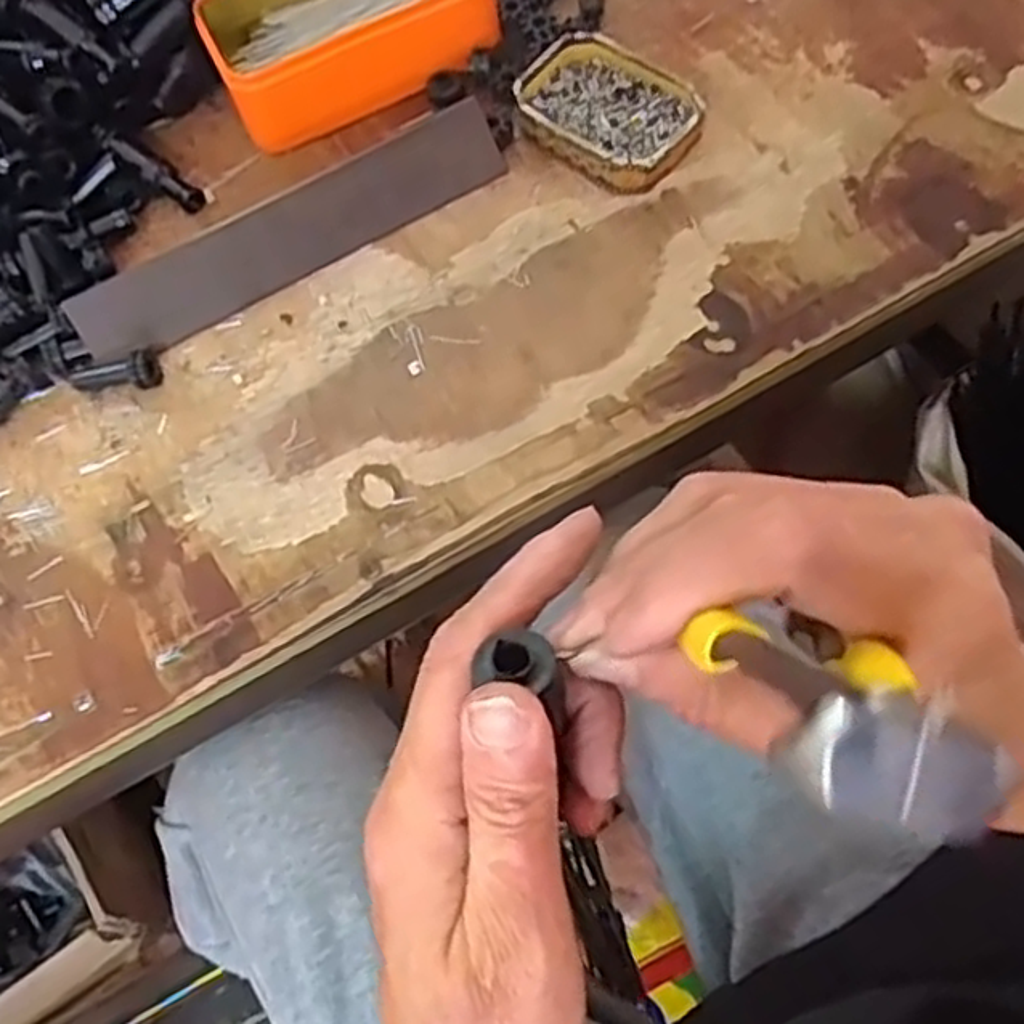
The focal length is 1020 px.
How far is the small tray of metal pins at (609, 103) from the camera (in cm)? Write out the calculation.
Opposite edges: (533, 63), (681, 159)
Actual size ~ 8.7 cm
Apparent size = sqrt((681 - 533)**2 + (159 - 63)**2) = 176 px
Distance = focal length * actual size / apparent size = 1020 * 8.7 / 176 = 50.4 cm
